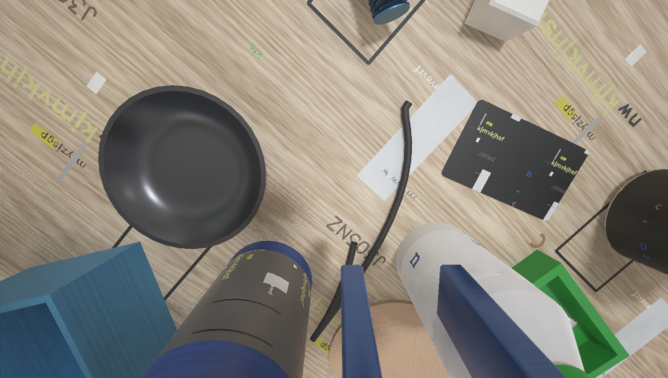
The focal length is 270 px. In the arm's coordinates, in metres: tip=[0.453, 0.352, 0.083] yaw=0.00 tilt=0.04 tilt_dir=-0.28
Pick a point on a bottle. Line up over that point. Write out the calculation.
Bottle: at (496, 280)
Where the gripper would land: (370, 224)
Error right in the picture ≈ 0.043 m
Error up in the picture ≈ 0.000 m
Picture right, in the arm's axes = (cos(yaw), sin(yaw)) = (cos(0.00), sin(0.00)) = (1.000, 0.000)
Picture up, in the arm's axes = (-sin(yaw), cos(yaw)) = (0.000, 1.000)
Move = error right × picture right + error up × picture up = 0.043 × (1.000, 0.000) + 0.000 × (0.000, 1.000) = (0.043, 0.000) m
Goal = tip + move = (0.453, 0.352) + (0.043, 0.000) = (0.496, 0.352) m
Length of the move = √(0.043² + 0.000²) = 0.043 m
Lined up already (within 0.02 m)? 0.043 ≥ 0.02, so no
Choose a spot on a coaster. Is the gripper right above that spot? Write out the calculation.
Coaster: at (396, 343)
Where the gripper would land: (370, 224)
Error right in the picture ≈ 0.021 m
Error up in the picture ≈ -0.095 m
Picture right, in the arm's axes = (cos(yaw), sin(yaw)) = (cos(0.00), sin(0.00)) = (1.000, 0.000)
Picture up, in the arm's axes = (-sin(yaw), cos(yaw)) = (0.000, 1.000)
Move = error right × picture right + error up × picture up = 0.021 × (1.000, 0.000) + (-0.095) × (0.000, 1.000) = (0.021, -0.095) m
Goal = tip + move = (0.453, 0.352) + (0.021, -0.095) = (0.474, 0.257) m
Length of the move = √(0.021² + (-0.095)²) = 0.097 m
Lined up (within 0.02 m)? 0.097 ≥ 0.02, so no
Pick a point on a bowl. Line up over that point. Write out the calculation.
Bowl: at (182, 167)
Where the gripper would land: (370, 224)
Error right in the picture ≈ -0.124 m
Error up in the picture ≈ 0.042 m
Picture right, in the arm's axes = (cos(yaw), sin(yaw)) = (cos(0.00), sin(0.00)) = (1.000, 0.000)
Picture up, in the arm's axes = (-sin(yaw), cos(yaw)) = (0.000, 1.000)
Move = error right × picture right + error up × picture up = -0.124 × (1.000, 0.000) + 0.042 × (0.000, 1.000) = (-0.124, 0.042) m
Goal = tip + move = (0.453, 0.352) + (-0.124, 0.042) = (0.329, 0.394) m
Length of the move = √((-0.124)² + 0.042²) = 0.131 m
Lined up already (within 0.02 m)? 0.131 ≥ 0.02, so no
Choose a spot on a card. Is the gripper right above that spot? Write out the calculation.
Card: at (513, 161)
Where the gripper would land: (370, 224)
Error right in the picture ≈ 0.095 m
Error up in the picture ≈ 0.043 m
Picture right, in the arm's axes = (cos(yaw), sin(yaw)) = (cos(0.00), sin(0.00)) = (1.000, 0.000)
Picture up, in the arm's axes = (-sin(yaw), cos(yaw)) = (0.000, 1.000)
Move = error right × picture right + error up × picture up = 0.095 × (1.000, 0.000) + 0.043 × (0.000, 1.000) = (0.095, 0.043) m
Goal = tip + move = (0.453, 0.352) + (0.095, 0.043) = (0.548, 0.395) m
Length of the move = √(0.095² + 0.043²) = 0.104 m
Lined up (within 0.02 m)? 0.104 ≥ 0.02, so no
